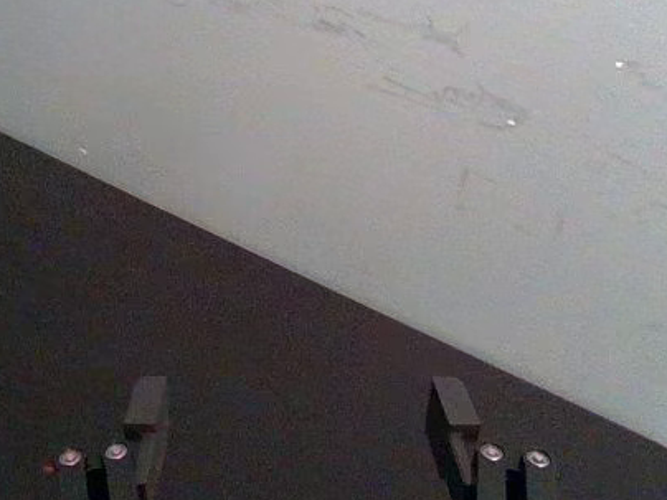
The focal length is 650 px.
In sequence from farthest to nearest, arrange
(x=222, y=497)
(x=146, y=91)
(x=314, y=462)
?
(x=146, y=91) → (x=314, y=462) → (x=222, y=497)

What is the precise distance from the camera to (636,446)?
1.415 feet

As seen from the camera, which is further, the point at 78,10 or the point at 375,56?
the point at 78,10

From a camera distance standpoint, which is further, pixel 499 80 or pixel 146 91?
pixel 146 91

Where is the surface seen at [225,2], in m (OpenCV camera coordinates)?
(-0.066, -0.153, 0.386)

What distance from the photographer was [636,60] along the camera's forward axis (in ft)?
1.159

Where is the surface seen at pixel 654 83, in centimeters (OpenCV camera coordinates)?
(17.1, -9.0, 35.7)

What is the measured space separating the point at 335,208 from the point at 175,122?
123mm

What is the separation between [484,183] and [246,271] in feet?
0.525

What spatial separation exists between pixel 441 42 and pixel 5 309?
0.916ft

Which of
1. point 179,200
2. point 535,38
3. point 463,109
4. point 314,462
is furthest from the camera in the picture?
point 179,200

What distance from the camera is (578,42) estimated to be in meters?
0.355

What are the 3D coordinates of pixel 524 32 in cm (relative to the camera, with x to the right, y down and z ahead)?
(10.4, -12.0, 35.9)

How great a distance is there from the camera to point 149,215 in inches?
17.21

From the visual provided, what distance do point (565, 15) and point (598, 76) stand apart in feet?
0.125

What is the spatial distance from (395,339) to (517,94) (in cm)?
16.9

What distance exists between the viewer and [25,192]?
0.406m

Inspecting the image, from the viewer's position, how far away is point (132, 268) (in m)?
0.389

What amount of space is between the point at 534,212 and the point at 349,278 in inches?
5.00

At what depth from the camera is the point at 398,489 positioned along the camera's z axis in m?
0.336

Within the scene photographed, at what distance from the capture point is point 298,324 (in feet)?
1.328

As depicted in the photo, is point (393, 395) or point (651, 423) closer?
point (393, 395)

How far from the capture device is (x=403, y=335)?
0.436 m
